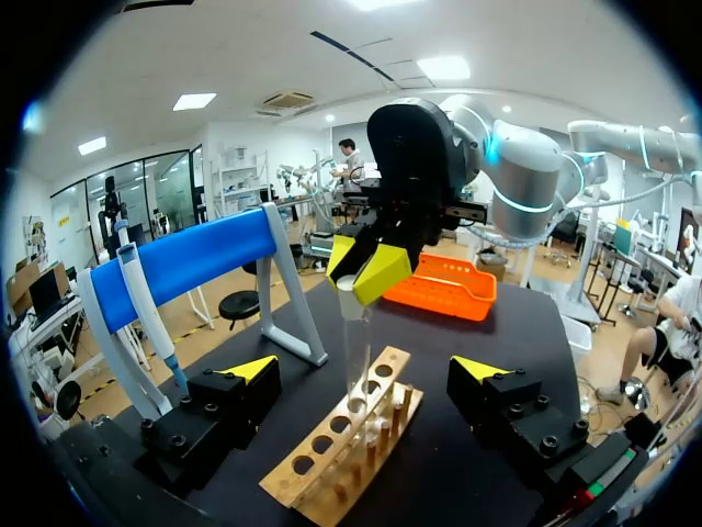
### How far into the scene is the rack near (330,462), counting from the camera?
From the viewpoint of this photo, the rack near (330,462) is 160 mm away.

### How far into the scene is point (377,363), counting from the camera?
From the viewpoint of this photo, point (377,363) is 280 mm away.

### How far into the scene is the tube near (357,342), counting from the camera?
From the viewpoint of this photo, the tube near (357,342) is 171 mm away.

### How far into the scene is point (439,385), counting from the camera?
From the viewpoint of this photo, point (439,385) is 333 mm away.

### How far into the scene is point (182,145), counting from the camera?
From the viewpoint of this photo, point (182,145) is 3623 mm away.

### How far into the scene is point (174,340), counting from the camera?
From the viewpoint of this photo, point (174,340) is 1443 mm away.

